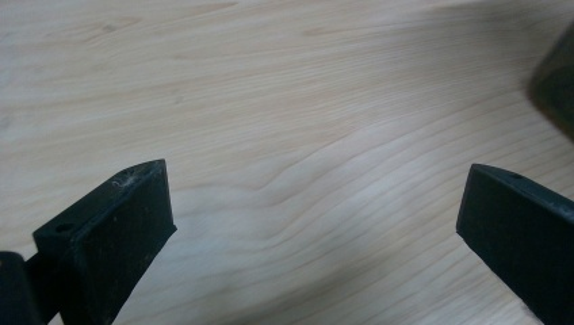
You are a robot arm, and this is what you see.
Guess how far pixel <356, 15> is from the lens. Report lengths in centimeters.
Close to 23 centimeters.

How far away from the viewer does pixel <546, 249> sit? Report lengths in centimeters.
Somewhere near 6 centimeters.

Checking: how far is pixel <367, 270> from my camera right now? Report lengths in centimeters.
Roughly 13 centimeters.

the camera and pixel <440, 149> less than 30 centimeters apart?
Yep

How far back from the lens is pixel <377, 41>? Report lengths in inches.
The depth is 8 inches.

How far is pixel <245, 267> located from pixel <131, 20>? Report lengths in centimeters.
Somewhere around 20 centimeters.

